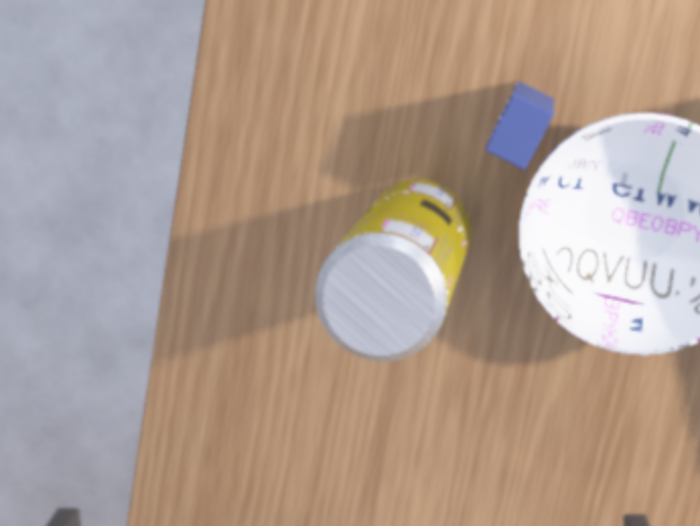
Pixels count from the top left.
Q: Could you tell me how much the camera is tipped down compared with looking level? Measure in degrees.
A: 72 deg.
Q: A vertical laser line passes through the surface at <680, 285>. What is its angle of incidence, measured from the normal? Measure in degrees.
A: 45 deg.
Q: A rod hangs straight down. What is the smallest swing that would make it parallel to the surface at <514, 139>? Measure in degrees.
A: 90 deg.
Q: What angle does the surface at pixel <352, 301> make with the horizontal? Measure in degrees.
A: 0 deg.
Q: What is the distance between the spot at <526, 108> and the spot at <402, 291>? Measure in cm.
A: 10.3 centimetres.
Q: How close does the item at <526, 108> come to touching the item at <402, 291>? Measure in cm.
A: 3.7 centimetres.
